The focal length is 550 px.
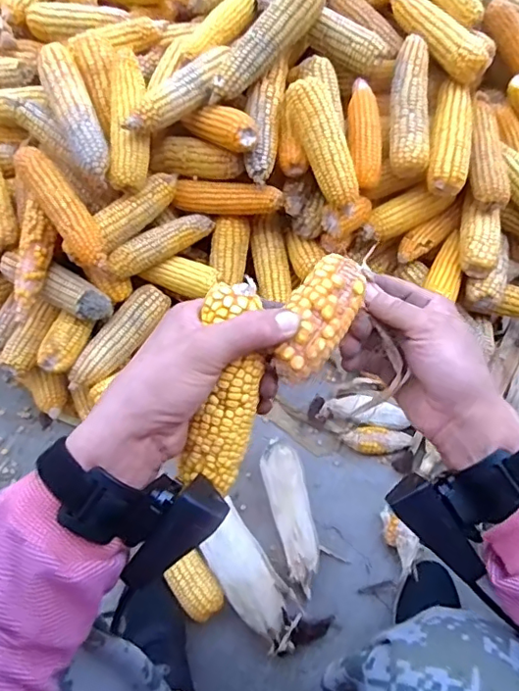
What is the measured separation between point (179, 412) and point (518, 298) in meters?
0.672

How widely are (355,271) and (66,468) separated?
205 millimetres

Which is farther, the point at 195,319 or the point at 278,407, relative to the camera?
the point at 278,407

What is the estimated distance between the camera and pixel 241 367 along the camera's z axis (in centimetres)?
32.6

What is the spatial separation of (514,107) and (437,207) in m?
0.196

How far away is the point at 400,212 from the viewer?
76.4 centimetres

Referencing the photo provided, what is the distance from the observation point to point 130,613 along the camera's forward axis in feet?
2.365

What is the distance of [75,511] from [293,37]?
0.657m

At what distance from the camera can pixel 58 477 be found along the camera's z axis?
30.0 centimetres

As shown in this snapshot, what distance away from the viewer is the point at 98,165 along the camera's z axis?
2.203ft

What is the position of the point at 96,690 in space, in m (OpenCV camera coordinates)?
(-0.112, 0.237, 0.392)

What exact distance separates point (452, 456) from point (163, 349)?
197 millimetres

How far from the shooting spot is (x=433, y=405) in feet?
1.138

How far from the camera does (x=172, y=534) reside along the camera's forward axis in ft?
1.049

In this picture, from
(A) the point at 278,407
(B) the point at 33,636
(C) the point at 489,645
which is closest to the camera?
(B) the point at 33,636

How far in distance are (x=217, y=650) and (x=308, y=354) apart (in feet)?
1.954

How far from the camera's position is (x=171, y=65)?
2.421ft

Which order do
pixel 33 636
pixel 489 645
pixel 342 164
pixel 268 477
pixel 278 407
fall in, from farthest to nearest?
pixel 278 407, pixel 268 477, pixel 342 164, pixel 489 645, pixel 33 636

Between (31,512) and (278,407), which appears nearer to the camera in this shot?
(31,512)

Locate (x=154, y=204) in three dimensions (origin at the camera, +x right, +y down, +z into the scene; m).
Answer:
(-0.139, -0.188, 0.722)

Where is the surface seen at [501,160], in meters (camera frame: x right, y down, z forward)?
(0.335, -0.256, 0.738)

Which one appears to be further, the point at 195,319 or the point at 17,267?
the point at 17,267

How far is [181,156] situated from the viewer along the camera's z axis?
74.5 centimetres
